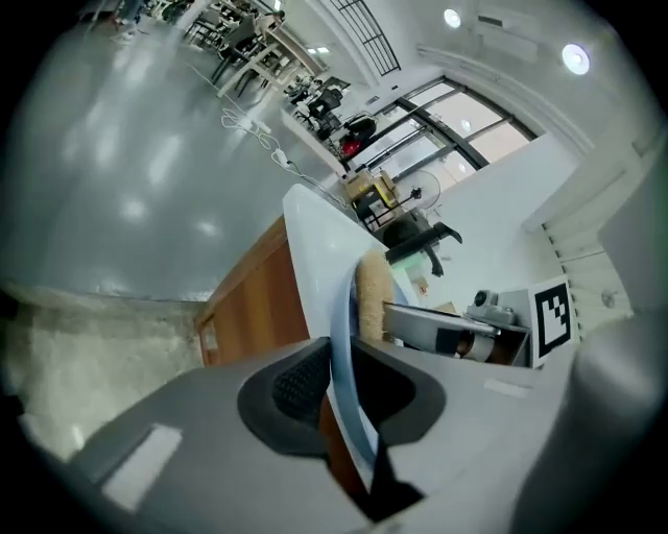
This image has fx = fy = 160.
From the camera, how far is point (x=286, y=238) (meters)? Around 0.18 m.
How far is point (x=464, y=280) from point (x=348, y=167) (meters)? Around 3.59 m.
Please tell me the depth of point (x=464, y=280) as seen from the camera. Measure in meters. Around 2.06 m.
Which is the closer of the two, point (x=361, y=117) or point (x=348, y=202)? Point (x=348, y=202).
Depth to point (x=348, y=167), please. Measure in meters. Around 3.68 m.
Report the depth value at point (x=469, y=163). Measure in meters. Around 2.27 m.
